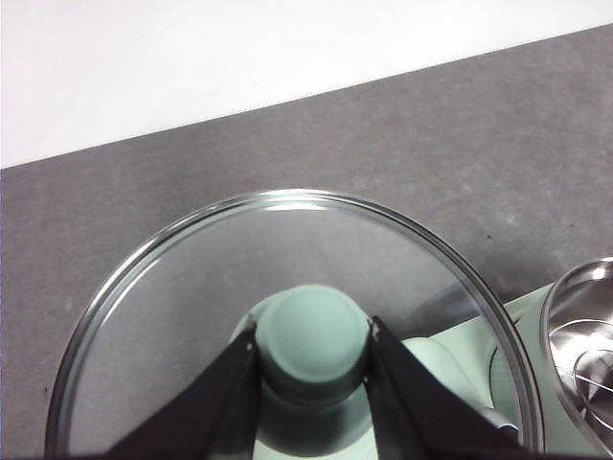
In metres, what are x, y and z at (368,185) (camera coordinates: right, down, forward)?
(0.065, -0.054, 0.518)

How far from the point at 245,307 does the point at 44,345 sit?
1.008 feet

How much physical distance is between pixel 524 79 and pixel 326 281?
61.8 centimetres

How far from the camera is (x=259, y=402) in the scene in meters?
0.112

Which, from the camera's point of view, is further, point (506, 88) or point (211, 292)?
point (506, 88)

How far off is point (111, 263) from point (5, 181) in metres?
0.172

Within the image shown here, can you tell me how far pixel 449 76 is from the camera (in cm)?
64.9

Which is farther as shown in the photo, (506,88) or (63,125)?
(506,88)

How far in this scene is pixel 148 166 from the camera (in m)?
0.512

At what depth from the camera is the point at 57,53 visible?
0.417 meters

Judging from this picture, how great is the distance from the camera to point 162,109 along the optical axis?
52.1 centimetres

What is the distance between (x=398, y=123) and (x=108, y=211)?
1.229 ft

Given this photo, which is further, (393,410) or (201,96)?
(201,96)

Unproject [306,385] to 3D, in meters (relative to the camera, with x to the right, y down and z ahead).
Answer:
(-0.002, 0.036, 0.100)

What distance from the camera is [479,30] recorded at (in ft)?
2.131

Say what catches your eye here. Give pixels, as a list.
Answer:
- glass lid (288, 231)

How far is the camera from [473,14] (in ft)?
2.033

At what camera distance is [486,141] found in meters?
0.573
